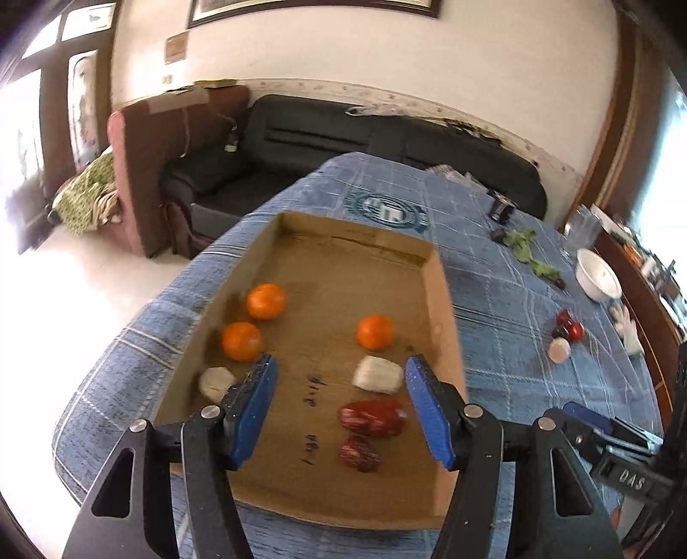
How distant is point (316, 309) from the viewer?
0.255m

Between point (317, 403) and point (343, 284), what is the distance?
139 millimetres

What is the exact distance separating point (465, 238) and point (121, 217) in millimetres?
1652

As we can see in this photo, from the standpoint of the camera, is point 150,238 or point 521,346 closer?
point 521,346

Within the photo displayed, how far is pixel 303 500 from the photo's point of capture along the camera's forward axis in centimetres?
13.2

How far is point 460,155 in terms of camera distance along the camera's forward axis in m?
1.149

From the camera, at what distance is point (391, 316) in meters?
0.265

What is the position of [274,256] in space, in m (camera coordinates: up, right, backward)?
(0.040, -0.080, -0.303)

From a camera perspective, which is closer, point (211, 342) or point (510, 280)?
point (211, 342)

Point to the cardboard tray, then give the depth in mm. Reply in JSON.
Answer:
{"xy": [445, 310], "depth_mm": 248}

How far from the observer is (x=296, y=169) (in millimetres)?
1328

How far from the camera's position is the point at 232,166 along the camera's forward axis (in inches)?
49.04

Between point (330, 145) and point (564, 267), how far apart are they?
4.062 feet

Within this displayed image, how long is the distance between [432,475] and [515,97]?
70.43 inches

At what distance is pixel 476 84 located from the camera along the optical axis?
3.382 feet

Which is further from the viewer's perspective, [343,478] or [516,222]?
[516,222]

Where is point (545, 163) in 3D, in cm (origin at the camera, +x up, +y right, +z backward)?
(78.2, 125.9, -113.0)

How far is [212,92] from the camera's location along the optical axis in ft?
3.518
